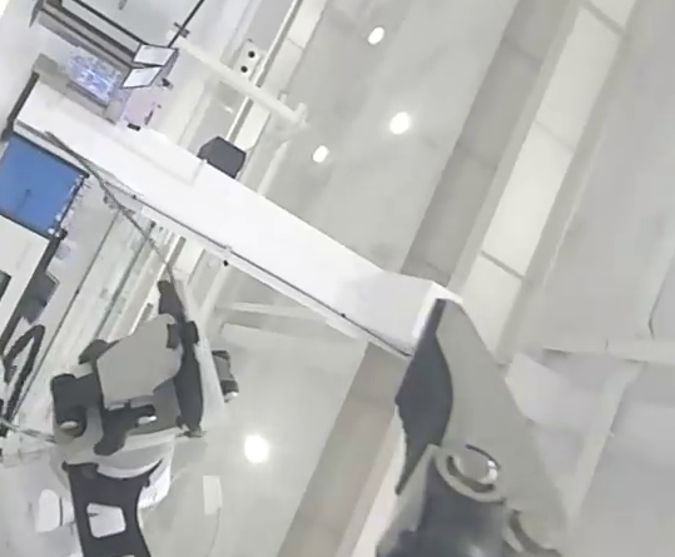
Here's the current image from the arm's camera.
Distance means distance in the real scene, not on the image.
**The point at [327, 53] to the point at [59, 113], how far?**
Around 307.1 cm.

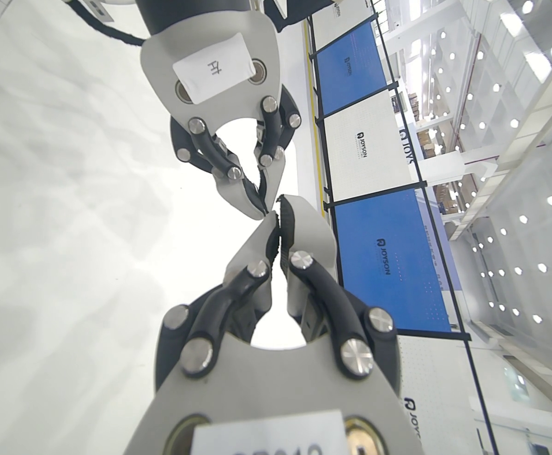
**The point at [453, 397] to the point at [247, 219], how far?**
Around 223.6 cm.

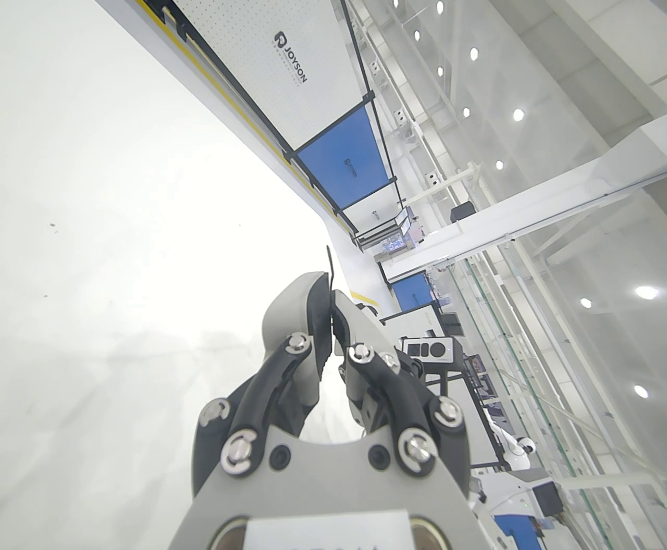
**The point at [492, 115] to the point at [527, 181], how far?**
Around 114.5 cm.

